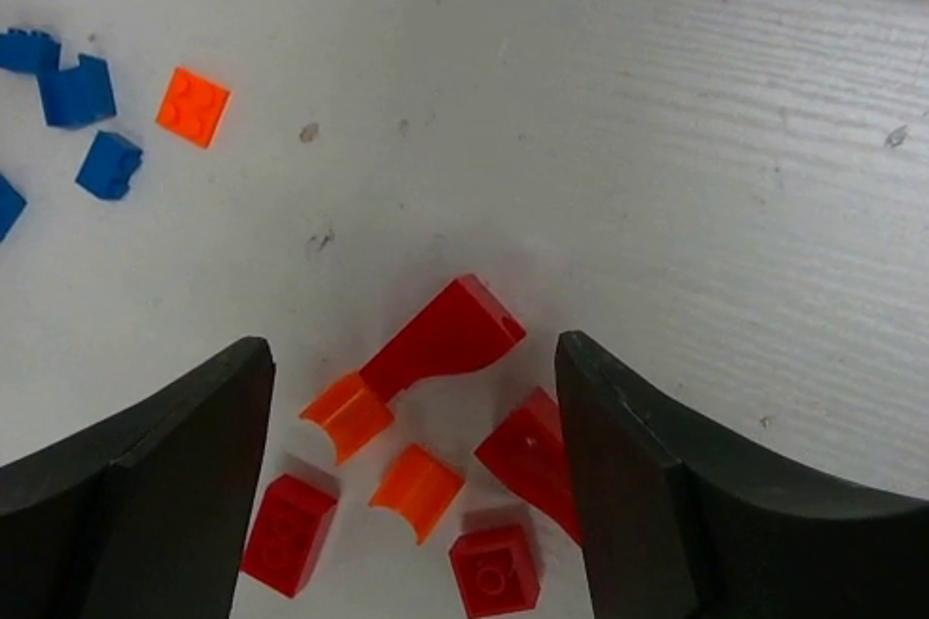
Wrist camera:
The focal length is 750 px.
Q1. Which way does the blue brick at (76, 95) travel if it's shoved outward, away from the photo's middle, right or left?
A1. Left.

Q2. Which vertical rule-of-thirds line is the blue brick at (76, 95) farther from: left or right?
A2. Right.

